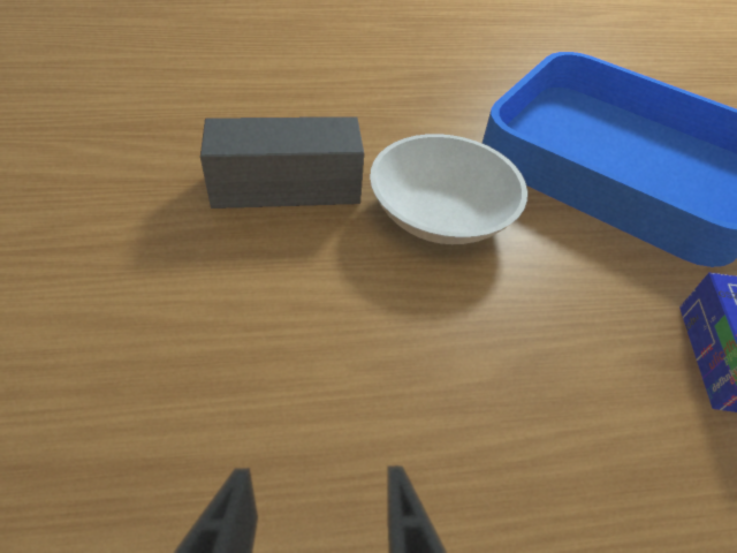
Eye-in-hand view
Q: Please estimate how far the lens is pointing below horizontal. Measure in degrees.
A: approximately 49 deg
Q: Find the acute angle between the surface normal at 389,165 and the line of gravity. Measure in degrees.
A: approximately 61 deg
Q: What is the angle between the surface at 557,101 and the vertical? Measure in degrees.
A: approximately 90 deg
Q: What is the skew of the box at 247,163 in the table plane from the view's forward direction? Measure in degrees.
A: approximately 78 deg
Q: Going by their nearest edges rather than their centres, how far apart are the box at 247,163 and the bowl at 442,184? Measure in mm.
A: approximately 4 millimeters
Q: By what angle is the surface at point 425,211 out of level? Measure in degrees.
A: approximately 0 deg
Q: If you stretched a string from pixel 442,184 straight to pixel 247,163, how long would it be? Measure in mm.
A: approximately 118 millimeters
